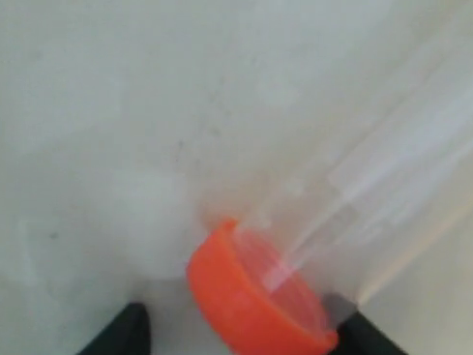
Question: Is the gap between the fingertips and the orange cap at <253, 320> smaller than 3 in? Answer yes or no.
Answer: yes

